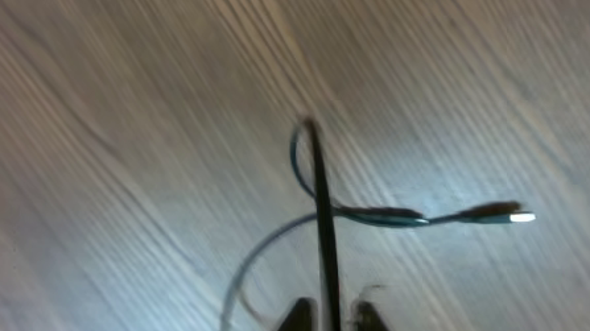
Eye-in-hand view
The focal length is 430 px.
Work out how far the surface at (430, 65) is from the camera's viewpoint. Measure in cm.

30.2 centimetres

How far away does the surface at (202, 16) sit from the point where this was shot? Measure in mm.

321 millimetres

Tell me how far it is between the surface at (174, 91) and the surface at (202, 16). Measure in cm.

5.9 centimetres

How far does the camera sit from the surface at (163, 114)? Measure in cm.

33.6 centimetres

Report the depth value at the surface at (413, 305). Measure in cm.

32.8 centimetres

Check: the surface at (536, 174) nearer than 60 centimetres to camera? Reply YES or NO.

YES

